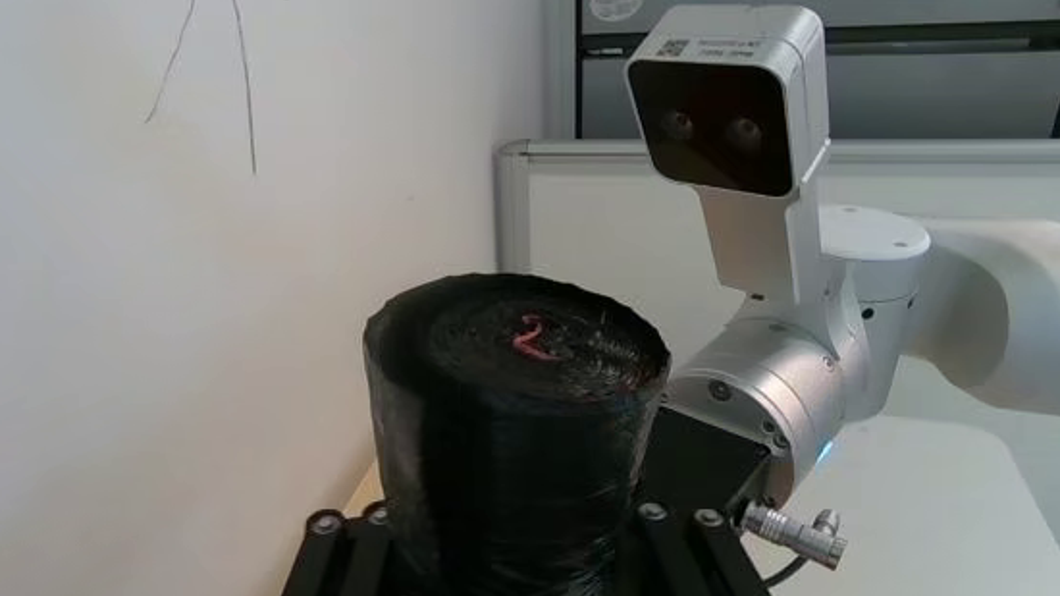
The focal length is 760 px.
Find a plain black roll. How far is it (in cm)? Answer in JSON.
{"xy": [515, 384], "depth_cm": 11.0}
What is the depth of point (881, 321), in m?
0.292
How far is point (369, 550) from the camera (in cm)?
14.4
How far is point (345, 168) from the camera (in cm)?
53.0
